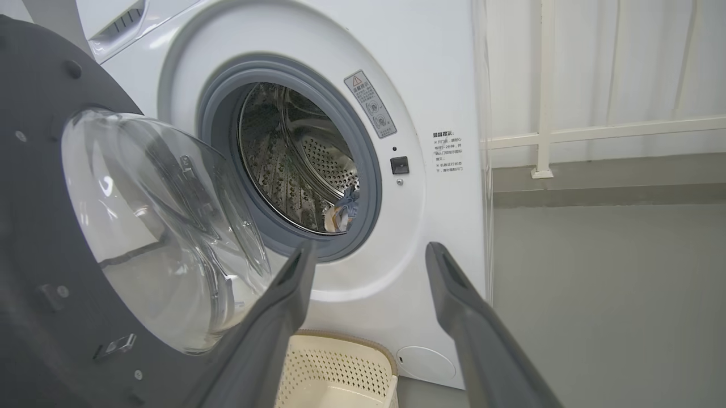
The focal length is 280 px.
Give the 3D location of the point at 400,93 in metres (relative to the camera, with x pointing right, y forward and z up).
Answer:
(0.038, 0.295, 0.118)

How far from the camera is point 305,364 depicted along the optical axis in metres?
0.566

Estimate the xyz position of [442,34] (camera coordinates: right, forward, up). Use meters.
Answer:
(0.073, 0.258, 0.161)

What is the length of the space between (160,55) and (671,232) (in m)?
1.247

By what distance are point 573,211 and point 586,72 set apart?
45.8 cm

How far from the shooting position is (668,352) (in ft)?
1.539

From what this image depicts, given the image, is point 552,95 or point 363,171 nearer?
point 363,171

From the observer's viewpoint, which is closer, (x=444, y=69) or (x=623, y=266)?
(x=444, y=69)

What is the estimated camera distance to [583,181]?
3.080 feet

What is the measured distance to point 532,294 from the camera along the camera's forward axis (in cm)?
66.5

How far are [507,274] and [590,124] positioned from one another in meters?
0.630

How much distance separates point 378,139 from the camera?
0.346m

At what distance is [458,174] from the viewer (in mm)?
311

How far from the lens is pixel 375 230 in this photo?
16.35 inches

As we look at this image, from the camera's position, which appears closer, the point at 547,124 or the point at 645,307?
the point at 645,307

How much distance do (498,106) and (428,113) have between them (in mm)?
864

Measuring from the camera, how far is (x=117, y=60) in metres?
0.426

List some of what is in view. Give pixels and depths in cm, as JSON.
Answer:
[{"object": "basket", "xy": [340, 368], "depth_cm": 53.5}, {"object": "white railing", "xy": [595, 132], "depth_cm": 89.0}]
